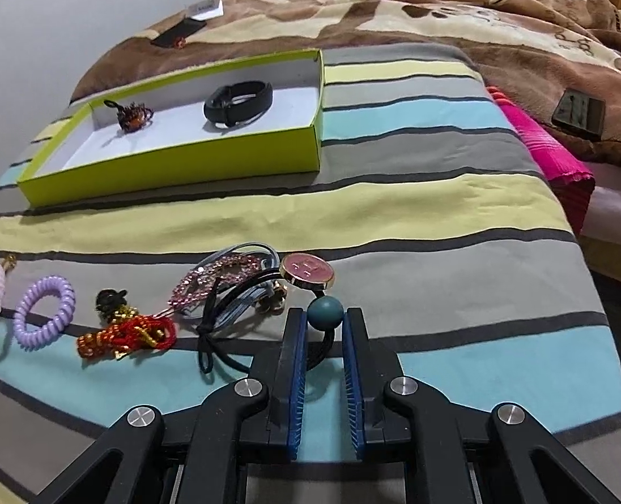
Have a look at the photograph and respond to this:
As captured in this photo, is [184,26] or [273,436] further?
[184,26]

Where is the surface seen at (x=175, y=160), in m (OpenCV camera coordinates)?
(-0.088, -0.059, 0.209)

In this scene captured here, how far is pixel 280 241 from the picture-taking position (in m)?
0.179

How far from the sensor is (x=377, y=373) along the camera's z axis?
0.081 metres

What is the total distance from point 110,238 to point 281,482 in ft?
0.587

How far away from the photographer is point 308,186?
0.205 metres

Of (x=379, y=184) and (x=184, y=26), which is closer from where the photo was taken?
(x=379, y=184)

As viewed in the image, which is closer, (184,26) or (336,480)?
(336,480)

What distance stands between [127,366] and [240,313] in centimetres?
6.3

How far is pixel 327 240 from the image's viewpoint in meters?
0.175

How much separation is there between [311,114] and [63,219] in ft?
0.723

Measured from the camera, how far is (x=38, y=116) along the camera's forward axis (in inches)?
42.87

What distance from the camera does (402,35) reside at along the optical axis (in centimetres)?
55.0

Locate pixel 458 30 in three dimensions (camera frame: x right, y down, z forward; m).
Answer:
(0.293, -0.440, 0.546)

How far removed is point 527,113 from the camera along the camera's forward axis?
36.5 cm

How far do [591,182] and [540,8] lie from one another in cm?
72.4

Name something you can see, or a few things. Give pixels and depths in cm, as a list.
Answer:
- pink round-faced watch [309,271]: 13.0 cm
- teal ball [324,312]: 11.6 cm

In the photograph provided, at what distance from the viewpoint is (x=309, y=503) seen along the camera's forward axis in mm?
99
